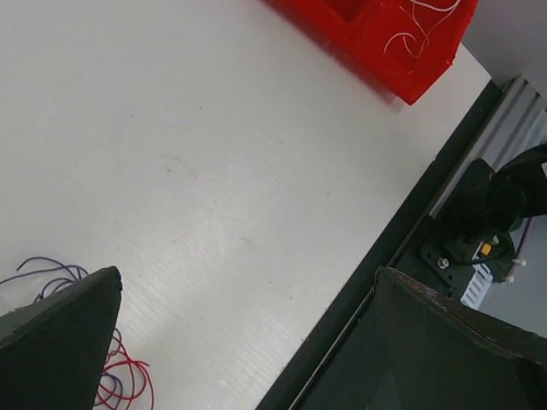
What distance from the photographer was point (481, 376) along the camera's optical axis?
0.08m

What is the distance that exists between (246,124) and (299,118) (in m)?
0.07

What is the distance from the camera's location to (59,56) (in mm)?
438

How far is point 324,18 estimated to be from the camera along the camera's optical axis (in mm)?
550

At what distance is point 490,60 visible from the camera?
0.75 m

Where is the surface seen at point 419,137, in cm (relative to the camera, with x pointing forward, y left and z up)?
(61.1, -20.2, 9.3)

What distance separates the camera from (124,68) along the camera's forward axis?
46.3 cm

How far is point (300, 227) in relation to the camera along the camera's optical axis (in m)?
0.50

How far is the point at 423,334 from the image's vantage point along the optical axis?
0.11m

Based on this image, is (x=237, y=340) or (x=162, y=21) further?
(x=162, y=21)

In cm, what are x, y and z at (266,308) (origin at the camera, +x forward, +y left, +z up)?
(45.2, 0.8, -11.1)

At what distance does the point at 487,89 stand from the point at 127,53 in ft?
1.84

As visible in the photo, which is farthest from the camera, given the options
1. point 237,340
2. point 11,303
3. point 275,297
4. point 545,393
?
point 275,297

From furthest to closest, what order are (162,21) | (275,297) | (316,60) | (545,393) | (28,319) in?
1. (316,60)
2. (162,21)
3. (275,297)
4. (28,319)
5. (545,393)

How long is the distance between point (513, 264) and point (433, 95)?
0.27 meters

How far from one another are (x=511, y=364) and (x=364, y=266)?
0.46m

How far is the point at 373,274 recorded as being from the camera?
523 mm

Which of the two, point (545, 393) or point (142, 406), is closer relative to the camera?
point (545, 393)

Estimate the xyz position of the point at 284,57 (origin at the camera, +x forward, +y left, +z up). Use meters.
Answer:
(0.554, -0.014, 0.186)

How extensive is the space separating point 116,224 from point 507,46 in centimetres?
67.3

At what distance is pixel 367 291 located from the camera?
1.688 ft

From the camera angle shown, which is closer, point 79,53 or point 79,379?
point 79,379

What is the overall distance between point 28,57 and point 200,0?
21.3 centimetres
